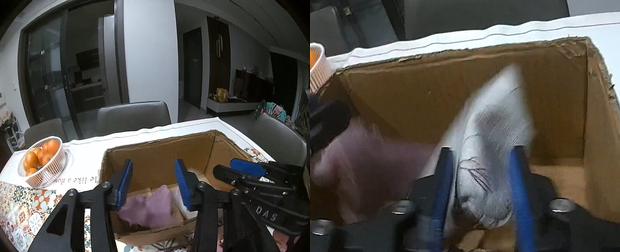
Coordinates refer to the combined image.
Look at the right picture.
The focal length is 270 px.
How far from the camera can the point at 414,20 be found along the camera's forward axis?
1.934ft

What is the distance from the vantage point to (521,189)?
0.312 feet

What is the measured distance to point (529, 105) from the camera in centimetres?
22.4

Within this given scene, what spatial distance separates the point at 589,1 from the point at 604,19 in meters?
0.913

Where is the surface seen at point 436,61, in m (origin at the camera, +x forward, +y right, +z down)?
(0.209, -0.023, -0.050)

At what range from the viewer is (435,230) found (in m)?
0.080

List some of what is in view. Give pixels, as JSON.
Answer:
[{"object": "white sock", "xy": [491, 145]}]

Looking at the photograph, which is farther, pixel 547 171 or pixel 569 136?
pixel 547 171

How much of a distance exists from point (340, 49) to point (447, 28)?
1.027 ft

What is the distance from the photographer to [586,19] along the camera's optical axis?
17.98 inches

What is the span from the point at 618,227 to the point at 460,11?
55.4 centimetres

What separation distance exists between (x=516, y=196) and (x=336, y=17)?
730 mm

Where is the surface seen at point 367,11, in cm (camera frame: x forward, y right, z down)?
(158.5, -64.5, -72.3)

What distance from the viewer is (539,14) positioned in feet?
1.632

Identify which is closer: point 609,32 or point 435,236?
point 435,236

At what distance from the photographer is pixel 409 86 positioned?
0.763ft

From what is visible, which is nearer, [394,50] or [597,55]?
[597,55]

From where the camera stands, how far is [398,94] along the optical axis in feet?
0.797
